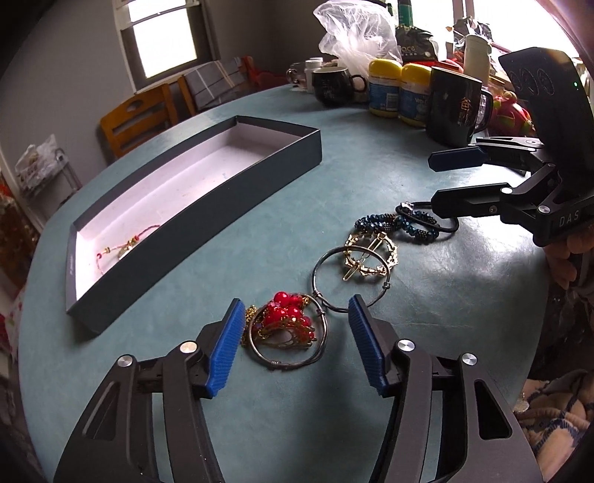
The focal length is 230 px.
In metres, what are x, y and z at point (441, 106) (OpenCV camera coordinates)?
(0.202, -0.194, 0.228)

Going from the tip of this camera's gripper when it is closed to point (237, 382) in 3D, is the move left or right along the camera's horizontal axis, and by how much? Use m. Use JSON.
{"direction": "left", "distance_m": 0.034}

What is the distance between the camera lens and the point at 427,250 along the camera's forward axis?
0.507 feet

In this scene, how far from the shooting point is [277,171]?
207mm

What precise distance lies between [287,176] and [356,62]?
0.362 metres

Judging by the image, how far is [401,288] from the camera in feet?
0.452

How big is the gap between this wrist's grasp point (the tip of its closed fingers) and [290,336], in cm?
1.9

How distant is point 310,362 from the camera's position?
0.377 feet

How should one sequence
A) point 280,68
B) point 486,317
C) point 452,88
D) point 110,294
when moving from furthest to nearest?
point 280,68 > point 452,88 > point 110,294 > point 486,317

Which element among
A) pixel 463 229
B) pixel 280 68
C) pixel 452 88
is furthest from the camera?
pixel 280 68

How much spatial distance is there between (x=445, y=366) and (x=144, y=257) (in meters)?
0.193

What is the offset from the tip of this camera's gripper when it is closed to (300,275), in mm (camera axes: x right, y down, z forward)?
(3, -14, 25)

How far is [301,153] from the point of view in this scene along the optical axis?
216 millimetres

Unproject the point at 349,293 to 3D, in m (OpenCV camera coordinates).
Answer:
(0.034, 0.031, 0.141)

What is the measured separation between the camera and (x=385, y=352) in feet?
0.236

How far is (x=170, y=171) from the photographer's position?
27.4cm

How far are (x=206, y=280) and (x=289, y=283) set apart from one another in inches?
2.48

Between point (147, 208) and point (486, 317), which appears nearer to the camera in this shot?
point (486, 317)

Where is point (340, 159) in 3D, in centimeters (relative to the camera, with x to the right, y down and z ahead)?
(5.1, -10.0, 25.1)

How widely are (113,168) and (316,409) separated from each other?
0.616 meters

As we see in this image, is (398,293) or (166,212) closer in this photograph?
(398,293)

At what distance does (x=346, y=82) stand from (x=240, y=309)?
0.451 meters

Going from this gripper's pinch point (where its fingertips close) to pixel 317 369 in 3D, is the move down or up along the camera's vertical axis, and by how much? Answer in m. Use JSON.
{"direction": "down", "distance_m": 0.034}

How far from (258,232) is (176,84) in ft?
4.011

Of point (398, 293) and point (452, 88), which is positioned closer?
point (398, 293)

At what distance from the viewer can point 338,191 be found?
0.693ft

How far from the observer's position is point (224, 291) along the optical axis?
0.154 meters
